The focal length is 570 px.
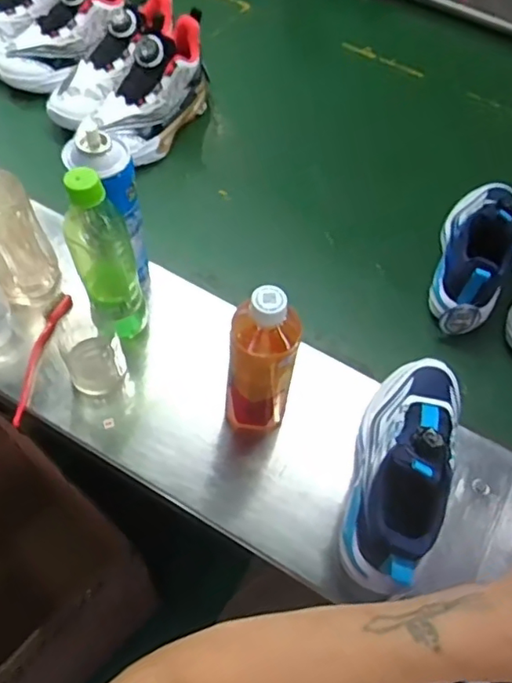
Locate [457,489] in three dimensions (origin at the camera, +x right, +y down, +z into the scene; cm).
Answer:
(20.8, 15.3, 58.0)

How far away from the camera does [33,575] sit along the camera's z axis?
1.273m

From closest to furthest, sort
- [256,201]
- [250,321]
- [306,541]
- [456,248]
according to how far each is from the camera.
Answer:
[250,321], [306,541], [456,248], [256,201]

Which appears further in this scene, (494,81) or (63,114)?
(494,81)

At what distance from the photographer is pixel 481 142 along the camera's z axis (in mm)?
1103

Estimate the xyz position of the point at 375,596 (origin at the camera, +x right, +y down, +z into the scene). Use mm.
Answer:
(111, 236, 514)

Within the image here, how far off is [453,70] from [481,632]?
1.025 m

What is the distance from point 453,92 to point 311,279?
603 millimetres

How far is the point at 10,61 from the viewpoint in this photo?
887 millimetres

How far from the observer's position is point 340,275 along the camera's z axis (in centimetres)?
76.3

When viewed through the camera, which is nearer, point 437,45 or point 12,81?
point 12,81

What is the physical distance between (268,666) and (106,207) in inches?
15.69

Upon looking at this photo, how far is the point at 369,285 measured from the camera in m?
0.757

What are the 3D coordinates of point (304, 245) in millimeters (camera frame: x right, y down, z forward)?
(66, -127, 780)

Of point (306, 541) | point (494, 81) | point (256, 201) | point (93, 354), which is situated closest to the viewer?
point (306, 541)

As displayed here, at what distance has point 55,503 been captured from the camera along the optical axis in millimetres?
1278

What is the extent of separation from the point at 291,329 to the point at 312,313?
0.756 ft

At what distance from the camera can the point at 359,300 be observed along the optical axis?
73.8cm

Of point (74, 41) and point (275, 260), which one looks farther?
point (74, 41)

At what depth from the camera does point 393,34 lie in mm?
1165

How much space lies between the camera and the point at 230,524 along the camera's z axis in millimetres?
553

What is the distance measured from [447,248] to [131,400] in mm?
434

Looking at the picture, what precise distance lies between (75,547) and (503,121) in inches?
48.46
